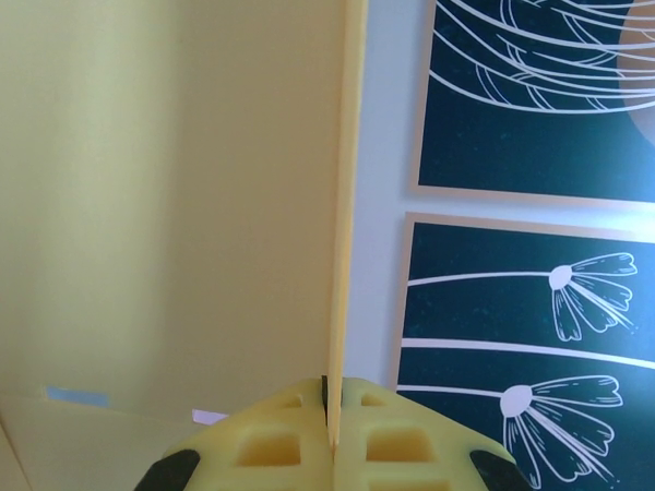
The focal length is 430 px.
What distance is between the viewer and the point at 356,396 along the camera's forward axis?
81 mm

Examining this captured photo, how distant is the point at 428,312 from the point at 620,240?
0.720ft

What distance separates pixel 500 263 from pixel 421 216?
0.337 feet

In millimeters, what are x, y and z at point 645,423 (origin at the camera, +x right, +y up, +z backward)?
(345, -193, -466)

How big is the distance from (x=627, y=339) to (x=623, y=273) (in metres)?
0.073

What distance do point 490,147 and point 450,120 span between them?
0.181 feet

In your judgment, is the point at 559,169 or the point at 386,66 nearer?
the point at 559,169

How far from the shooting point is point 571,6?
467 millimetres

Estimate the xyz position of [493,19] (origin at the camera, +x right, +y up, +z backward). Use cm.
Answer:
(18.7, 25.4, -48.3)

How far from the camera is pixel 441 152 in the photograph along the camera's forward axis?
0.499m

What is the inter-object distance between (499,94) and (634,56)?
0.139 meters

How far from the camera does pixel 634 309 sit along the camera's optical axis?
1.522 ft

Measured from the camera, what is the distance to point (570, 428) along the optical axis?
1.577ft

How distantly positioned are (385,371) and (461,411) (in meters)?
0.098

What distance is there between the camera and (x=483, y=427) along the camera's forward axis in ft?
1.639

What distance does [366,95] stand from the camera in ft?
1.681

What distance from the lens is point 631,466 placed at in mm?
470

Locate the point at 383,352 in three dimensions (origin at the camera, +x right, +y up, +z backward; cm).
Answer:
(6.8, -12.9, -51.9)

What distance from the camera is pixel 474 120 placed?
0.491 meters
